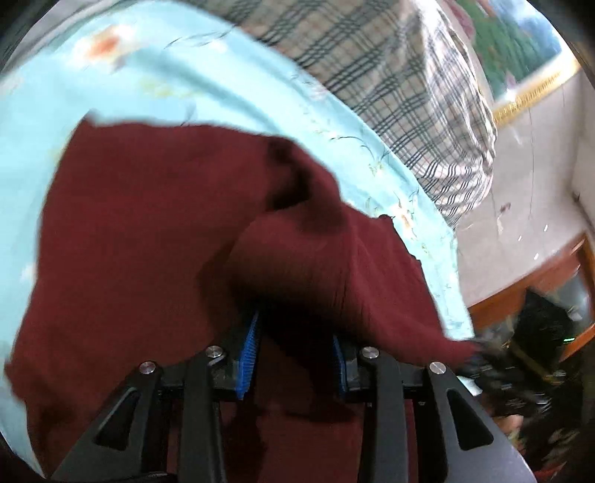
The z-distance from the camera to the spot at pixel [133, 363] is 7.2 centimetres.
Depth-wise, of the spot at pixel [377, 86] and the spot at pixel [272, 291], the nearer is the spot at pixel [272, 291].
Comparing how far the spot at pixel [201, 213] and the spot at pixel [402, 178] are from the camera, the nearer is the spot at pixel [201, 213].
Of the spot at pixel [469, 245] and the spot at pixel [134, 356], the one in front from the camera's view is the spot at pixel [134, 356].
